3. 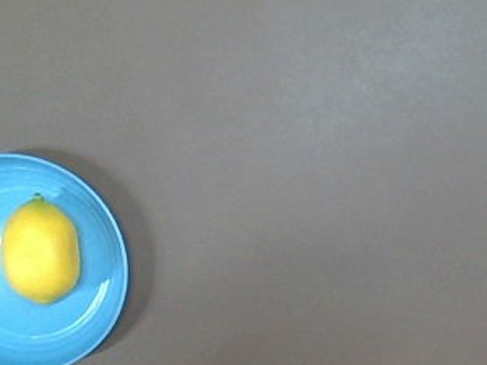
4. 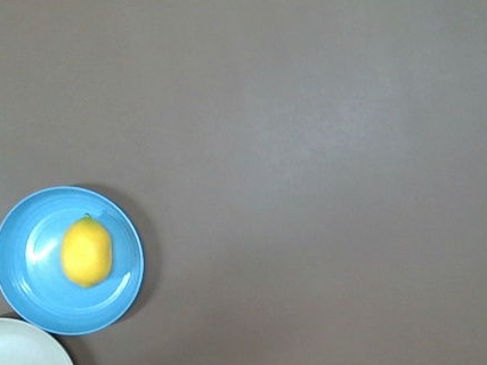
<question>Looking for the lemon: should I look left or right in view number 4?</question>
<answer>Left</answer>
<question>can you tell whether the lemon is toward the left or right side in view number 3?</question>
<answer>Left</answer>
